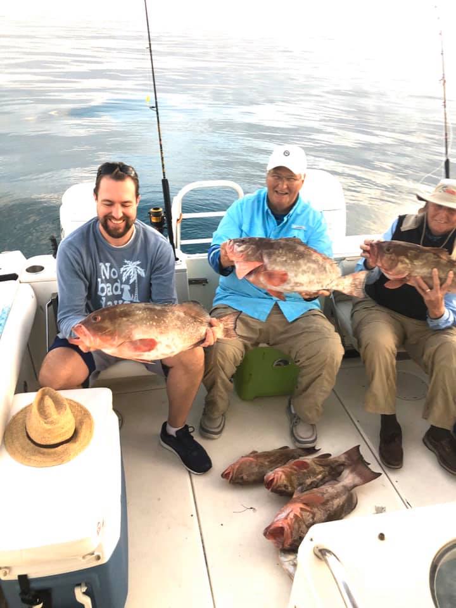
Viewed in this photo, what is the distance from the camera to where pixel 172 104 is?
13695mm

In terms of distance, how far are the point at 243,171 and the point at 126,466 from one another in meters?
8.89

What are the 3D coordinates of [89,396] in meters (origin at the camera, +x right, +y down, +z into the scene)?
(-0.55, 0.37, 1.88)

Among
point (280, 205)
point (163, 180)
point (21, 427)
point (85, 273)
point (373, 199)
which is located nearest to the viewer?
point (21, 427)

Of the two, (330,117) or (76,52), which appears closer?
(330,117)

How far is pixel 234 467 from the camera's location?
2303mm

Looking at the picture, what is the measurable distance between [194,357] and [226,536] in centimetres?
81

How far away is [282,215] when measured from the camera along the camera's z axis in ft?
8.75

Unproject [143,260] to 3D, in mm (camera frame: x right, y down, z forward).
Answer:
(-405, -208, 2260)

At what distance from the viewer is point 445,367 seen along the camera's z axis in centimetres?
243

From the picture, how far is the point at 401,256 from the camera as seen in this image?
7.55 ft

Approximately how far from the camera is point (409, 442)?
2652 mm

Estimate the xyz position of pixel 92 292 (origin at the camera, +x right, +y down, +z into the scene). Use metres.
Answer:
(-0.65, -0.06, 2.27)

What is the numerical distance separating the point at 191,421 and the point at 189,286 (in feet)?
2.77

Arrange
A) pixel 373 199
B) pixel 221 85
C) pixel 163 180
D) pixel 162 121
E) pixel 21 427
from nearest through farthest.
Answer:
pixel 21 427, pixel 163 180, pixel 373 199, pixel 162 121, pixel 221 85

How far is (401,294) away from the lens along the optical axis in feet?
8.79

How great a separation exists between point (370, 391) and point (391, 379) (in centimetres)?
13

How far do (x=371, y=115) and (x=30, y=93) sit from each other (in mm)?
10429

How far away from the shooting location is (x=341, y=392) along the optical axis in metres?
3.02

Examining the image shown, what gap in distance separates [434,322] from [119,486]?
1806mm

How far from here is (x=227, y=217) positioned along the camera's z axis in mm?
2713

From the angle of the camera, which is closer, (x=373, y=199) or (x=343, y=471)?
(x=343, y=471)

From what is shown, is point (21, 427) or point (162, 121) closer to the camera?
point (21, 427)
